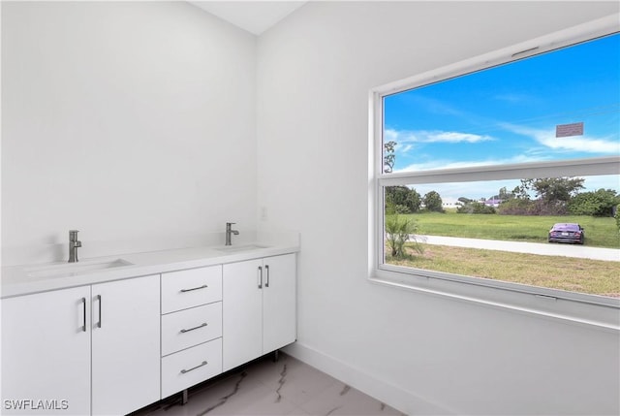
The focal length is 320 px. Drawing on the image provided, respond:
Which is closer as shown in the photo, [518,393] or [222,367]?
[518,393]

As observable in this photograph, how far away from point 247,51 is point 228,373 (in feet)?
8.66

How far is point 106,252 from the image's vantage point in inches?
80.7

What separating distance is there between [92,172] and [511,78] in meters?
2.48

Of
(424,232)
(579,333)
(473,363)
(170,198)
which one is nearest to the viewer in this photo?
(579,333)

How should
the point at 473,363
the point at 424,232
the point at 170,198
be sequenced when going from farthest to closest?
the point at 170,198 > the point at 424,232 > the point at 473,363

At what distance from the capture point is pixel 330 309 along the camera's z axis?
2.31m

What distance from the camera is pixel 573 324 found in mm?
1355

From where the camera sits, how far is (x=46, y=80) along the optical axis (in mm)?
1850

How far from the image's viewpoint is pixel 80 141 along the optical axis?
1967mm

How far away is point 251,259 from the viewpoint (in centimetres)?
222

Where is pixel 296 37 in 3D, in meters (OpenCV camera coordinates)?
(-0.10, -1.35, 2.52)

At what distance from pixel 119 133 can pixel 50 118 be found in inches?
14.2

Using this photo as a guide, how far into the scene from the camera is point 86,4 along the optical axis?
198cm

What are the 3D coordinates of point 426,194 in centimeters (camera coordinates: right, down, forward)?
(71, -8, 194)

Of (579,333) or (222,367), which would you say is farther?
(222,367)

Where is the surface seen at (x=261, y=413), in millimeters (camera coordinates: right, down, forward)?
(-285, 1197, 1848)

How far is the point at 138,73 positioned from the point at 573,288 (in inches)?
111

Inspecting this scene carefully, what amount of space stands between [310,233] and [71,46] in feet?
6.37

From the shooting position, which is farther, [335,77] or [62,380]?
[335,77]

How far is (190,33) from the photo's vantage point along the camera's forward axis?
2.46 metres

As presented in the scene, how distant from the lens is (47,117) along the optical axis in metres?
1.85

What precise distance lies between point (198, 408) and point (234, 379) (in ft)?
1.18
